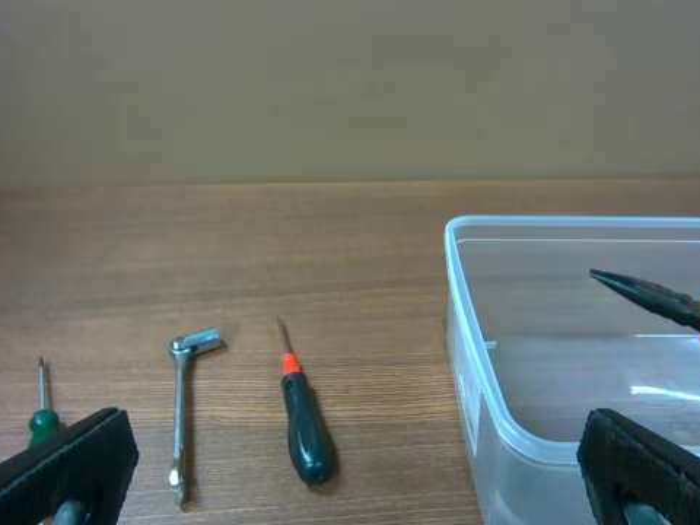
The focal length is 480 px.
1. If the green-handled screwdriver at <44, 422> and the wrench at <196, 343> swapped places, which one would move rightward in the picture, the wrench at <196, 343> or the green-handled screwdriver at <44, 422>?
The green-handled screwdriver
2. Rotate this image 180 degrees: would the wrench at <196, 343> then appear higher than the green-handled screwdriver at <44, 422>?
No
3. If the wrench at <196, 343> were moved across to the opposite side of the gripper, which way would it go in the image, left or right?
Right
4. Starting from the centre of the picture, which direction leads away from the green-handled screwdriver at <44, 422>, left or right?
Right
5. If you pan a magnifier downward starting at the photo's top edge, which of the green-handled screwdriver at <44, 422> or the wrench at <196, 343> does it pass over first?
The wrench
